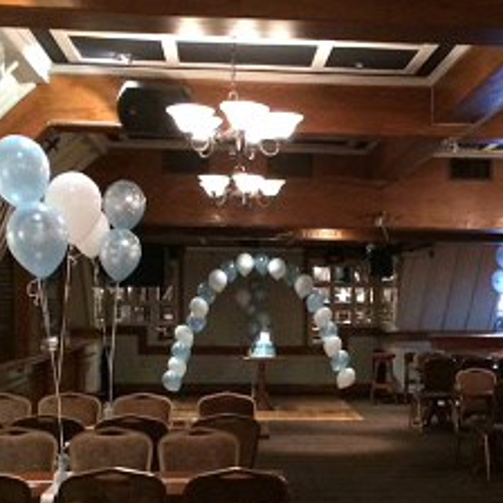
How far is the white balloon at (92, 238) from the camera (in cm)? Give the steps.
Endpoints: (107, 218), (81, 253)
Physical size ≈ 36.3 cm
Size in the image = √((107 - 81)² + (253 - 218)²) = 44 px
Focal length ≈ 990 px
Distance = focal length × physical size / size in the image = 990 × 36.3 / 44 = 816.8 cm
